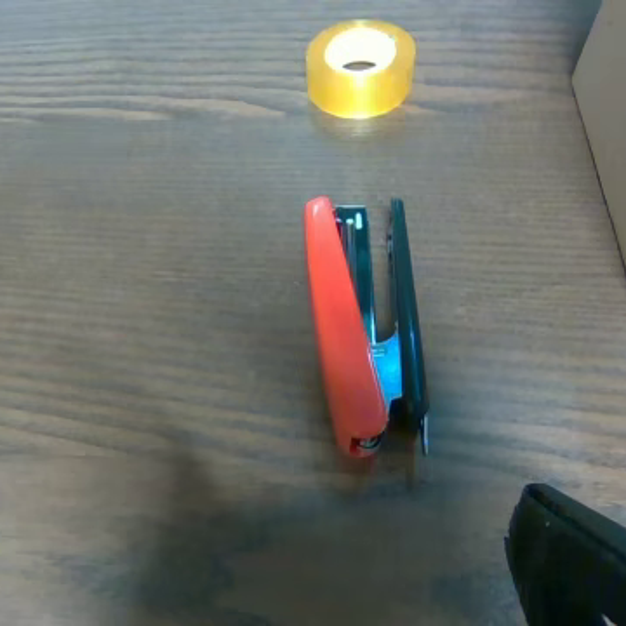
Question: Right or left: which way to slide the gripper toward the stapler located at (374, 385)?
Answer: right

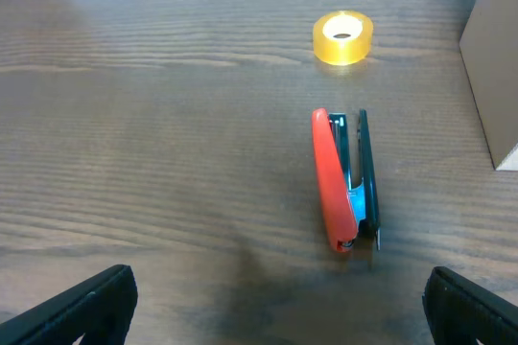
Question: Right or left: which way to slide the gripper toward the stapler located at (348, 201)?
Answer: right

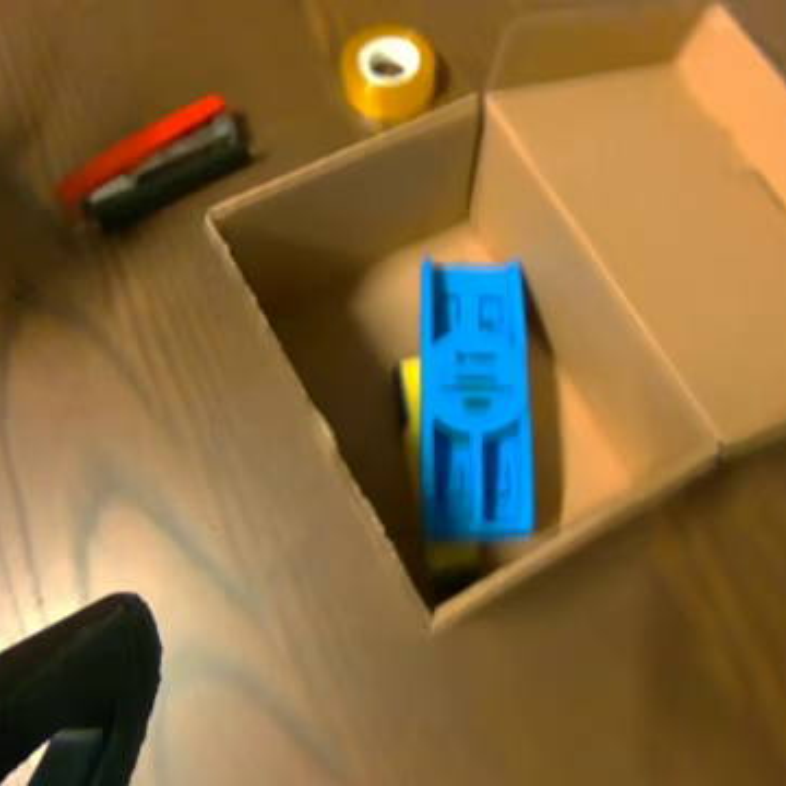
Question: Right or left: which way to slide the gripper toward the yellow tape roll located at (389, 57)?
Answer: left

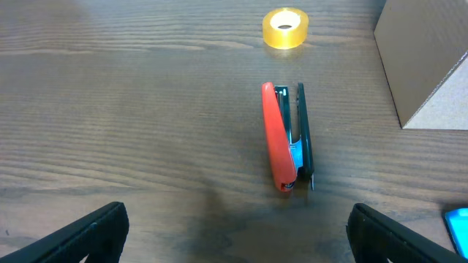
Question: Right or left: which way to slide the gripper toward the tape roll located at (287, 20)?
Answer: right

